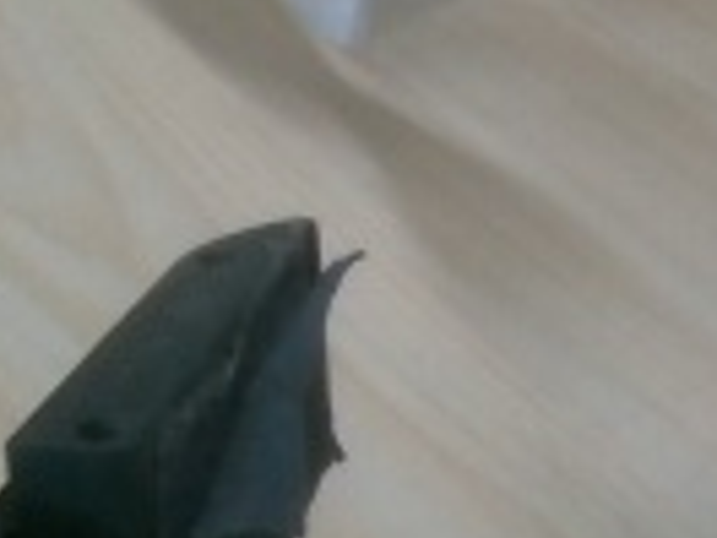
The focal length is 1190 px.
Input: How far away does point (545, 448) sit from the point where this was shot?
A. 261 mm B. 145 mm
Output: B
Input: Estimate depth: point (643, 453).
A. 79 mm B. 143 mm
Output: B
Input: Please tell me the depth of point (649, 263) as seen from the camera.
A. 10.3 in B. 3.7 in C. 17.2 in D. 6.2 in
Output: D
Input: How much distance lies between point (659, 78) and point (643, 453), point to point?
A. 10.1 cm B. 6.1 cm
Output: B
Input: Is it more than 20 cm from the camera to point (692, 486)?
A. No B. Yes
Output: A
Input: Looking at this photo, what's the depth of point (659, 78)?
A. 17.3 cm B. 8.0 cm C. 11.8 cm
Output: A
